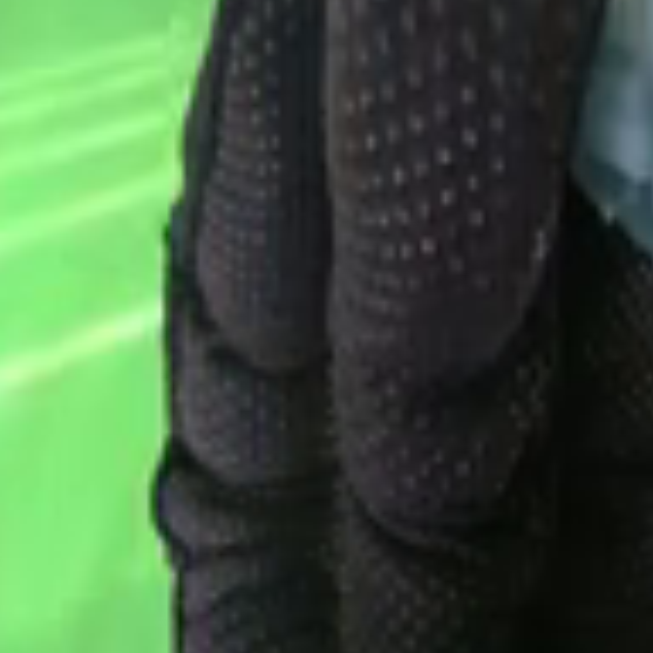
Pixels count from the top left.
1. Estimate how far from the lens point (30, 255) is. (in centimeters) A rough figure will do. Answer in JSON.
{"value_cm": 121}
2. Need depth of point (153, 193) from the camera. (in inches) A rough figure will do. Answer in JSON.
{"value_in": 49}
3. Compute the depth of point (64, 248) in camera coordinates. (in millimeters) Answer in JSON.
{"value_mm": 1228}
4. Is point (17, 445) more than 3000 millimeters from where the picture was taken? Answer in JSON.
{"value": false}
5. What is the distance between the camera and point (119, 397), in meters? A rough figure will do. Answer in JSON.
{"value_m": 1.29}
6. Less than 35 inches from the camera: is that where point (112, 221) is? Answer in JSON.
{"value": false}
